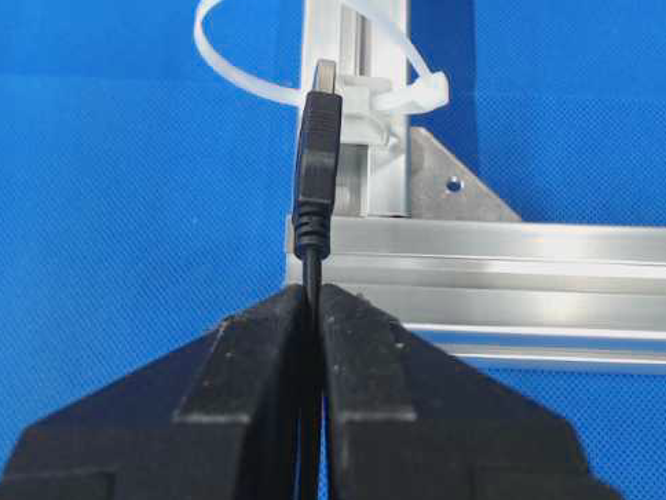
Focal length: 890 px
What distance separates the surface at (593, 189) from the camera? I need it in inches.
about 10.3 inches

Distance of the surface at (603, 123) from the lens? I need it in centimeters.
about 27.2 centimeters

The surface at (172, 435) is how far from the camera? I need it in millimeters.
about 76 millimeters

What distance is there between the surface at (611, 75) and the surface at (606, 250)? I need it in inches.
about 3.2 inches

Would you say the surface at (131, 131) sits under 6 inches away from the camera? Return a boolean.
false

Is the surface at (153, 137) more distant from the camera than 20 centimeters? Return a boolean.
true

